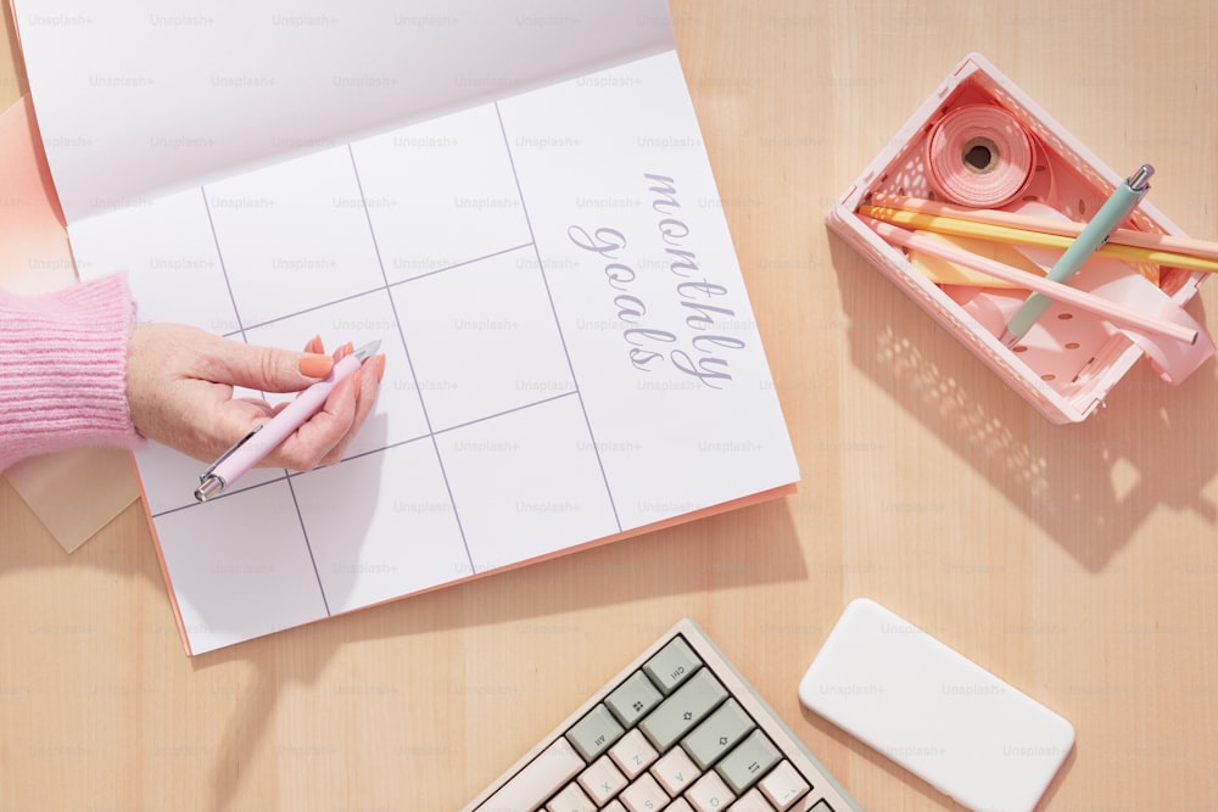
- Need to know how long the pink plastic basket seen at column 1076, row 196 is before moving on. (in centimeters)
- Estimated 15.8 centimeters.
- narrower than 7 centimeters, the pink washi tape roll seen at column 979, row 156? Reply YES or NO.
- YES
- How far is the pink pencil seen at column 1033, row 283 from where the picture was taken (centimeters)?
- Looks like 58.5 centimeters.
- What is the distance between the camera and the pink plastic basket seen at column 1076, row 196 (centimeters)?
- Close to 62.4 centimeters.
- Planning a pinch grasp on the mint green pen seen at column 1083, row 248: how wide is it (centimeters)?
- That'd be about 0.9 centimeters.
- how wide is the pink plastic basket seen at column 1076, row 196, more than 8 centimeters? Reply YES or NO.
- YES
